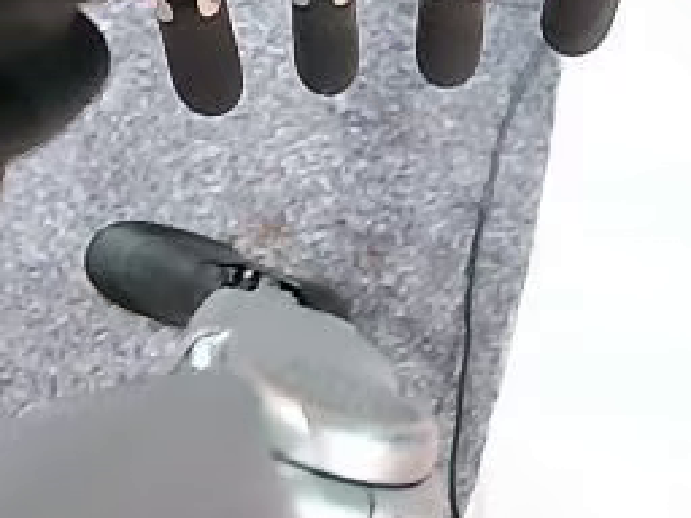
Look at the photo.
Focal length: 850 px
**Question:** Camera-to-spot at (122, 130) range? [metres] Round it. Format: JSON
**Answer:** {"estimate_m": 0.64}

**Question:** Camera-to-spot at (549, 206) range? [metres] Round it. Format: JSON
**Answer:** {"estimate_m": 0.69}

**Question:** Camera-to-spot at (495, 454) range? [metres] Round it. Format: JSON
**Answer:** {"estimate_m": 0.68}

**Question:** Camera-to-spot at (157, 354) range? [metres] Round it. Format: JSON
**Answer:** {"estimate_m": 0.64}

**Question:** Camera-to-spot at (93, 346) range? [metres] Round it. Format: JSON
**Answer:** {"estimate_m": 0.63}

**Question:** Camera-to-spot at (14, 451) range? [metres] Round it. Format: JSON
**Answer:** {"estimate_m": 0.18}

